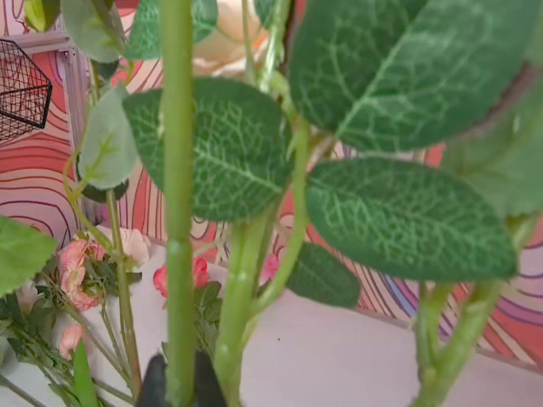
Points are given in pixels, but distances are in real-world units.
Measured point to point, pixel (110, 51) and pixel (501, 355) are 0.65 m apart.
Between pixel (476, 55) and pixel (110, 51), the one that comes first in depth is pixel (476, 55).
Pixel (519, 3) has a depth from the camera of 0.07 m.
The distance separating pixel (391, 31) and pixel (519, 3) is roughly 0.02 m.
